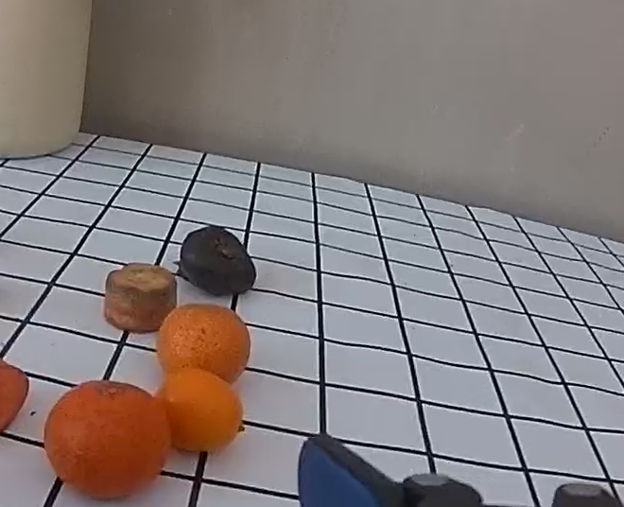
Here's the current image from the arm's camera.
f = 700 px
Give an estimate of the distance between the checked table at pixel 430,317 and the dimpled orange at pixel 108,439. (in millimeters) 245
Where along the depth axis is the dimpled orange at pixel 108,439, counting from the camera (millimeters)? 216
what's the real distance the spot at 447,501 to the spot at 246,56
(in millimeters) 563
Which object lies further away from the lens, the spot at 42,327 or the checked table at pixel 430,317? checked table at pixel 430,317
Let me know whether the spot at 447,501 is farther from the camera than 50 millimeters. yep
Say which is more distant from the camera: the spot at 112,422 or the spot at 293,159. spot at 293,159
